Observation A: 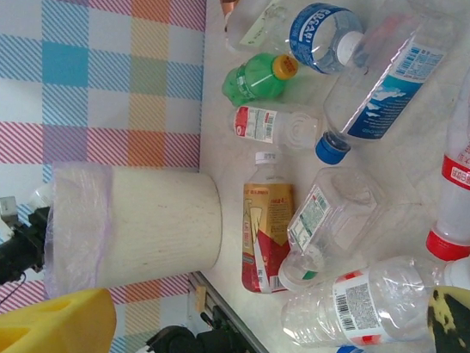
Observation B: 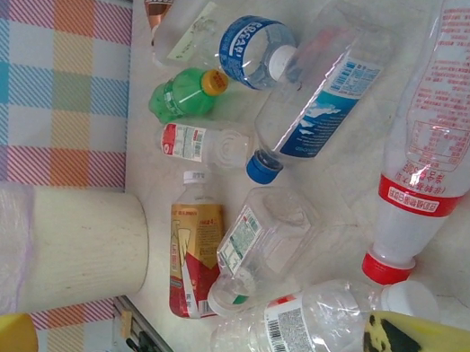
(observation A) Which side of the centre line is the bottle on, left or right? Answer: right
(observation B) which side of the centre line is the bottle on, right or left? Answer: right
